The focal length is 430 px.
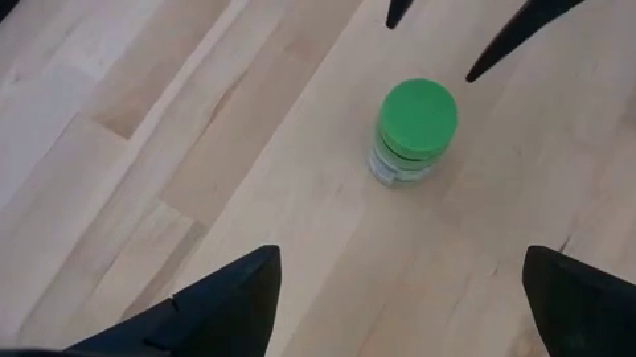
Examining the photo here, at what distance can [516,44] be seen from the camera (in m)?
0.20

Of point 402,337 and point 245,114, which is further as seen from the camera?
point 245,114

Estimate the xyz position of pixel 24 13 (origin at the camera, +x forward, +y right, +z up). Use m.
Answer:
(0.372, -0.234, 0.132)

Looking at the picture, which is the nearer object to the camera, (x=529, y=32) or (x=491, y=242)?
(x=529, y=32)

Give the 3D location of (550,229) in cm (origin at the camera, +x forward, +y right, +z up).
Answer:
(31.2, 18.0, -3.9)

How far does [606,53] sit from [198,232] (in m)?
0.37

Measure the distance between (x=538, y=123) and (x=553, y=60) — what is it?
0.202 ft

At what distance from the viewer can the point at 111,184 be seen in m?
0.33

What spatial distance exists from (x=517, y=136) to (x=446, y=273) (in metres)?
0.13

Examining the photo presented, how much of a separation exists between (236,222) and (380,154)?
0.12 metres

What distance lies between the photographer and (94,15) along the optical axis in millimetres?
371

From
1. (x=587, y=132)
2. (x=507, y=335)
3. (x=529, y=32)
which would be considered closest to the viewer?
(x=529, y=32)

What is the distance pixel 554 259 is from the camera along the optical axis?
0.09 m

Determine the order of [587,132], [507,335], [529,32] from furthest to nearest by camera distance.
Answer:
[587,132] → [507,335] → [529,32]

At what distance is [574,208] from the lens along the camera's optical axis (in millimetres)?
316

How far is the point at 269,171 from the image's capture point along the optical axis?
33.2 cm

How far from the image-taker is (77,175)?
0.34 metres

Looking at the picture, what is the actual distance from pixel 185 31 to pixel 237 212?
158 mm

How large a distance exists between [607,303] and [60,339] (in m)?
0.34

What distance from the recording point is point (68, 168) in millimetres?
337

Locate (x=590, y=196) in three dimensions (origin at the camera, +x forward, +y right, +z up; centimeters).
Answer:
(31.8, 21.7, -1.4)

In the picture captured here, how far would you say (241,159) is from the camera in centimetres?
33.5
